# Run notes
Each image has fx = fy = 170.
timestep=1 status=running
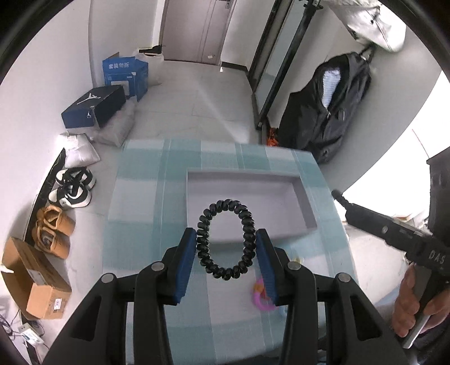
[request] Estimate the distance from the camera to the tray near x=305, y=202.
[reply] About 9.7 inches
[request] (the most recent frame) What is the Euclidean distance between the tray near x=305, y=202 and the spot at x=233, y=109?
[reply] About 47.1 inches
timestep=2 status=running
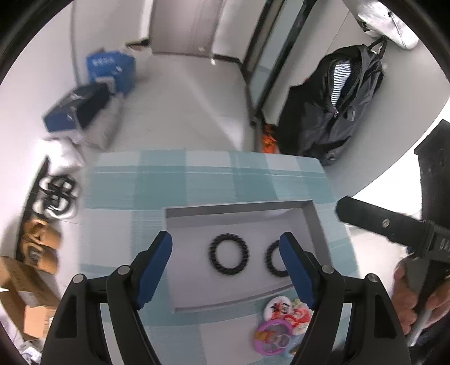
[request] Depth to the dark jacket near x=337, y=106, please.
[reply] About 13.5 inches
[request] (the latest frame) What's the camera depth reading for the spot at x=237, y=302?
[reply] About 5.1 inches
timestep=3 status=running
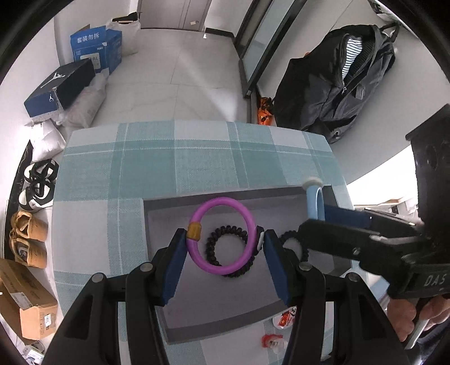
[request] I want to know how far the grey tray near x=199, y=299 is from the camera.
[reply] About 5.4 inches
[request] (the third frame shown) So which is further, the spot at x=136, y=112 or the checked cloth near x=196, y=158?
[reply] The spot at x=136, y=112
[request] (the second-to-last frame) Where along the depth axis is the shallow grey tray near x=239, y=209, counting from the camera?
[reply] About 7.4 inches
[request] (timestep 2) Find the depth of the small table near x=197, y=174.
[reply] About 9.9 inches
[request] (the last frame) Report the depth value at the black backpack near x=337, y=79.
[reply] About 9.7 inches
